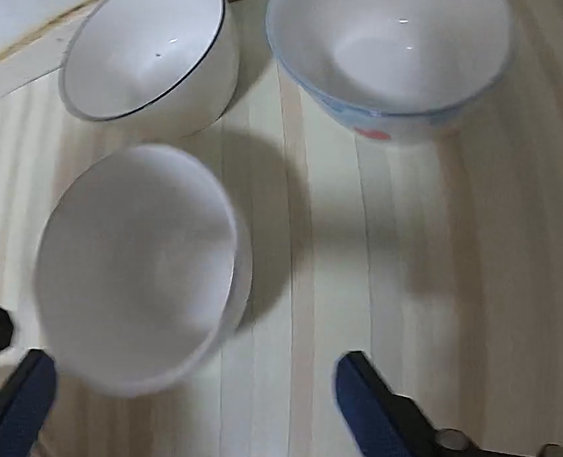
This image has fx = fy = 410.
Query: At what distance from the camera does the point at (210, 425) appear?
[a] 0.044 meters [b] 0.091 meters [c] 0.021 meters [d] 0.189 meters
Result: d
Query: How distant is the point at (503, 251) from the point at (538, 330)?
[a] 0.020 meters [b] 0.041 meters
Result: b
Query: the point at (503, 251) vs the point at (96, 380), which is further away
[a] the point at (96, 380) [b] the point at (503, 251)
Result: b
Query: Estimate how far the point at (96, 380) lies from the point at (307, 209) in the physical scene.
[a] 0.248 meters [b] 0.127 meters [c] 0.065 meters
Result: b
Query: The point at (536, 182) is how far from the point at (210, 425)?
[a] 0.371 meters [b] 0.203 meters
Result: b
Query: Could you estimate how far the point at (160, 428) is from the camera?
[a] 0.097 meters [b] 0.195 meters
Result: b
